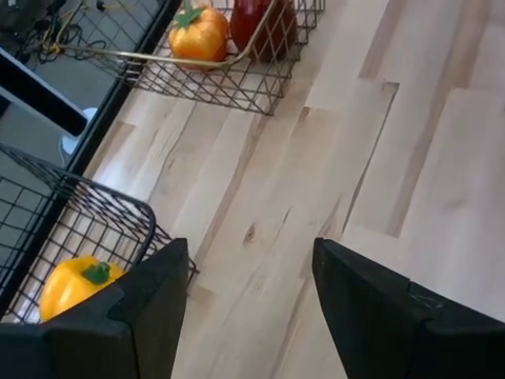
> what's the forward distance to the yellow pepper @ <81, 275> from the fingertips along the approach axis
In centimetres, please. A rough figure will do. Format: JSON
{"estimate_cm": 19}
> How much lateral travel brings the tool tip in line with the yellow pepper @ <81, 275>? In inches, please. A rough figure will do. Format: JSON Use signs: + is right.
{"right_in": -6}
